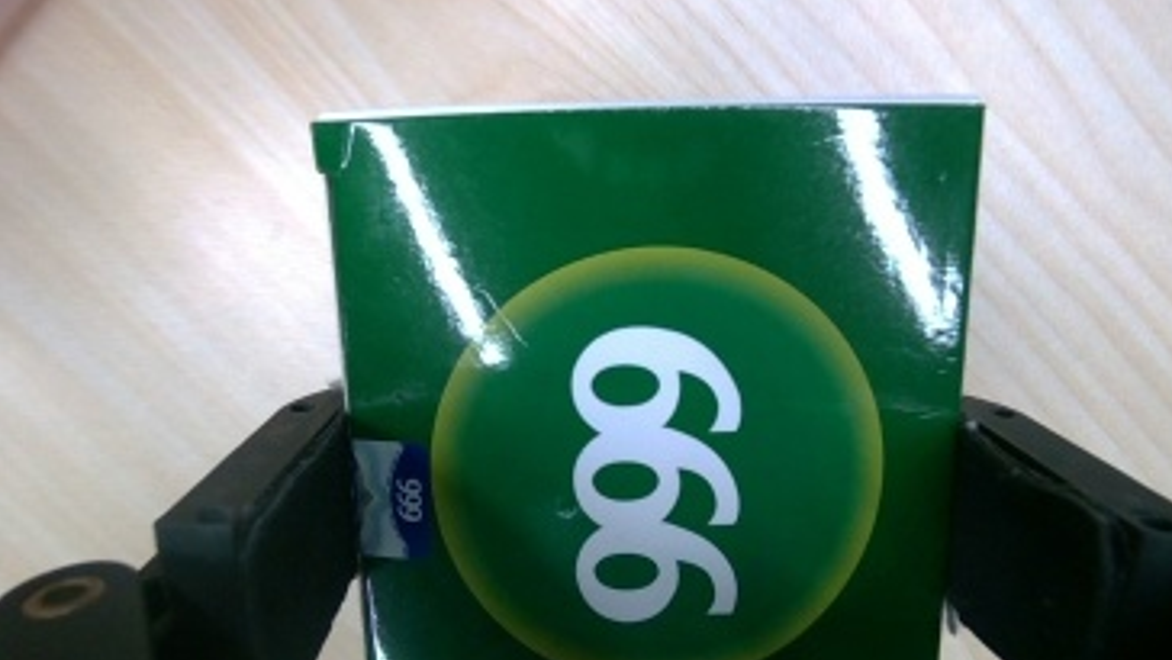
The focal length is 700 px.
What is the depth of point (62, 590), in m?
0.061
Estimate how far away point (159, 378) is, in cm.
20.0
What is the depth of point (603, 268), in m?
0.073
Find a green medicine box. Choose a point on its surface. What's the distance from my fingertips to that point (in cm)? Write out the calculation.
Where the fingertips would meet: pixel (630, 417), depth ≈ 11.2 cm
Green medicine box: pixel (655, 284), depth ≈ 7.4 cm
Forward = object depth − fingertip depth = 7.4 − 11.2 = -3.8 cm
Right of the fingertips ≈ 0.0 cm
Down from the fingertips ≈ -1.6 cm
Distance = √(forward² + right² + down²) = √((-3.8)² + 0.0² + (-1.6)²) = 4.1 cm
